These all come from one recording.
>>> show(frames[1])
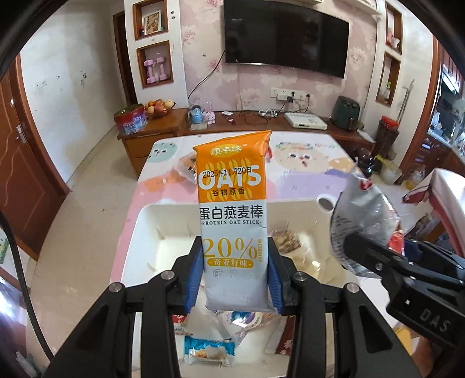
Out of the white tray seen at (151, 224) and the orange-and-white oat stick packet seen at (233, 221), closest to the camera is the orange-and-white oat stick packet.
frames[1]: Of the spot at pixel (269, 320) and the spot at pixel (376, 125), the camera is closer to the spot at pixel (269, 320).
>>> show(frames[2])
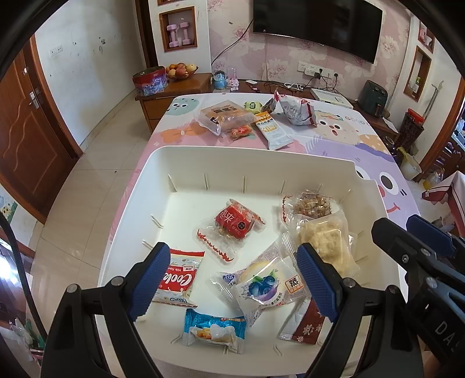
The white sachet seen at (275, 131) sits 0.351 metres from the camera.
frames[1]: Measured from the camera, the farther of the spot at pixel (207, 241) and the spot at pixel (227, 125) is the spot at pixel (227, 125).
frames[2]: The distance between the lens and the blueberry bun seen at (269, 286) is 0.172 metres.
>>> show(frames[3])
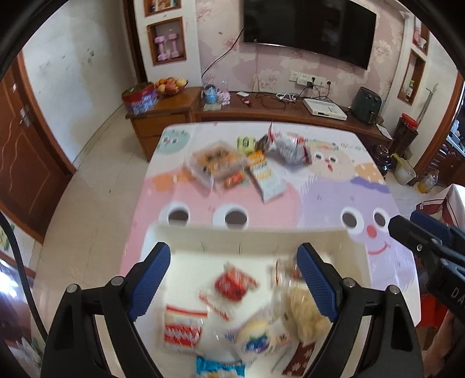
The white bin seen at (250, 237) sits 0.247 metres from the camera.
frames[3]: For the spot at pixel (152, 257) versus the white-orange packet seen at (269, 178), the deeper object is the white-orange packet seen at (269, 178).
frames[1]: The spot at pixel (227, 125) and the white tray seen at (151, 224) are 1.200 metres apart.
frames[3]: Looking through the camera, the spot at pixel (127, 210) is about 1.136 metres away.
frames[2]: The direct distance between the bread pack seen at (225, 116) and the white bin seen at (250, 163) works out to 0.169 metres.
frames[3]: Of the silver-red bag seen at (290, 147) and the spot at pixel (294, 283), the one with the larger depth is the silver-red bag seen at (290, 147).
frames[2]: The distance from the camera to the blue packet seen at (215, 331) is 0.151 metres.
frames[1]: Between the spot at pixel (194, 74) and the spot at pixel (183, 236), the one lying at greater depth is the spot at pixel (194, 74).
